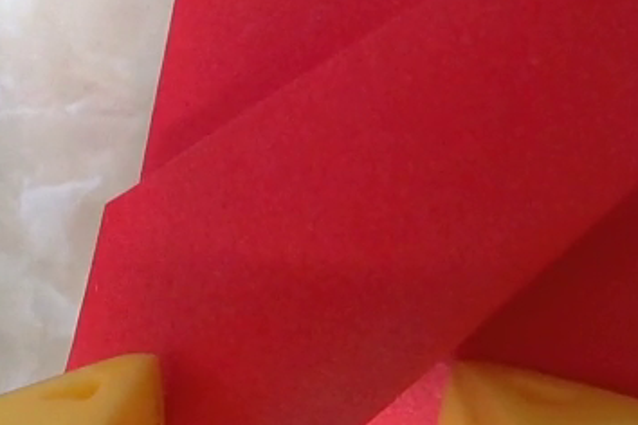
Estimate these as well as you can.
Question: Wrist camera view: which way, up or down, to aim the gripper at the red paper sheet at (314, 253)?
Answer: up

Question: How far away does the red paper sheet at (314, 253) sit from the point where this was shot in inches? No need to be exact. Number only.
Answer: 3

